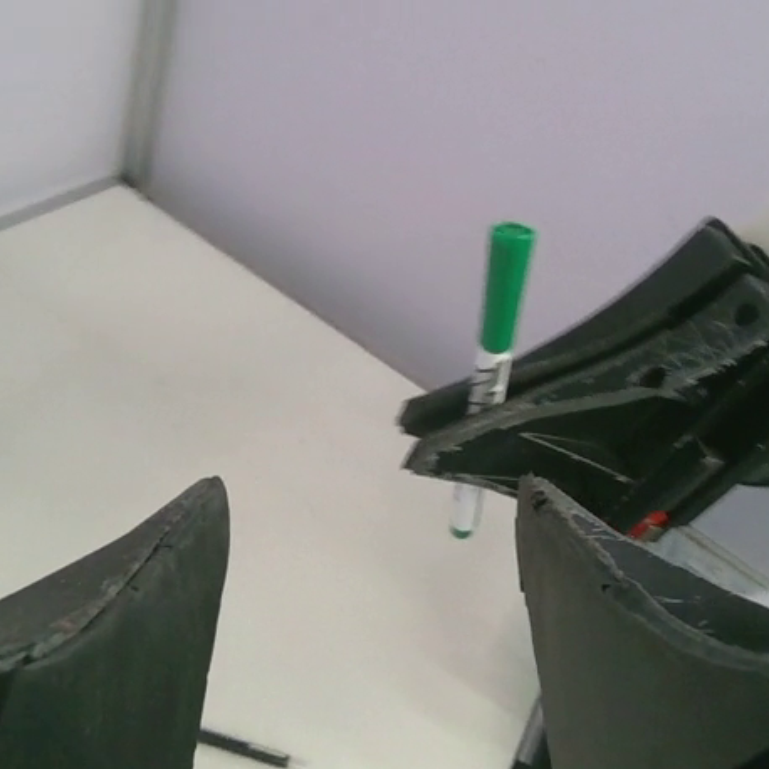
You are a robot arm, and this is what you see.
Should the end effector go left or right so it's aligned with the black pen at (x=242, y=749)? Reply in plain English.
My answer: left.
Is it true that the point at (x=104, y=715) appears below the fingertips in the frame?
Yes.
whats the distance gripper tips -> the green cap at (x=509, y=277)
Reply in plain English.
Around 8.2 cm, I'd say.
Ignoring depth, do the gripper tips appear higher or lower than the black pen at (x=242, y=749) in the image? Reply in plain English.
The gripper tips are higher in the image.
